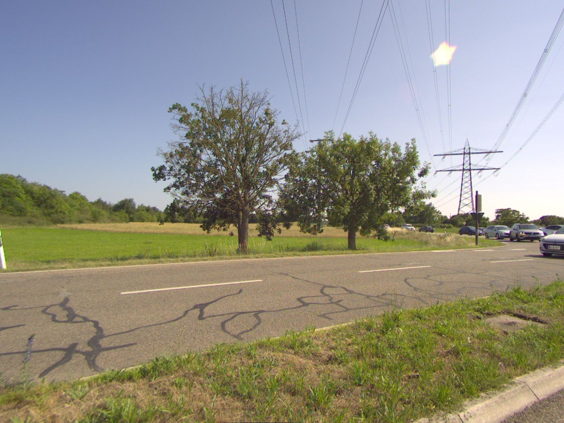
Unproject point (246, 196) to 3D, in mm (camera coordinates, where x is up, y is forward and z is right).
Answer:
(615, 14628, -1530)

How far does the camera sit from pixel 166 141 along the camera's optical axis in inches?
494

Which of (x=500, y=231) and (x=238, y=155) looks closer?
(x=238, y=155)

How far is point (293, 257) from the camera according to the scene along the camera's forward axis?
450 inches

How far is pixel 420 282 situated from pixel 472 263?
451cm

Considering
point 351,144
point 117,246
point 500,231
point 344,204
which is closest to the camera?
point 344,204

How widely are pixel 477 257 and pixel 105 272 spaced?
12.3 m

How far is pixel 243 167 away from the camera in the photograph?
1611 centimetres

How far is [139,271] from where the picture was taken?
809cm

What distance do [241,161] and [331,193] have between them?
20.9 feet

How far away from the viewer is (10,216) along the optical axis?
58607 mm

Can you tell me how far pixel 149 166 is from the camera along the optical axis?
15.1 m

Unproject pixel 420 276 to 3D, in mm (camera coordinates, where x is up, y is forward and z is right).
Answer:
(-1517, 8581, 3364)

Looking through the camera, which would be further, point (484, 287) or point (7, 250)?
point (7, 250)

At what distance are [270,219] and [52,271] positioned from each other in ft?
29.6

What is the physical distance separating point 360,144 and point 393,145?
6.00ft

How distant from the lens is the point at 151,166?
595 inches

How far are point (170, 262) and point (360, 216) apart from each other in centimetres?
967

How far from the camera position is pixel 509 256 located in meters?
13.9

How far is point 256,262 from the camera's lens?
10212mm

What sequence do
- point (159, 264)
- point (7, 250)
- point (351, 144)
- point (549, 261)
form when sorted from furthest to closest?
point (7, 250) → point (351, 144) → point (549, 261) → point (159, 264)

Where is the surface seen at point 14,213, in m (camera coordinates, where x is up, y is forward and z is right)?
(-0.42, 61.96, -49.46)

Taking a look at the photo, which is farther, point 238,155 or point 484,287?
point 238,155
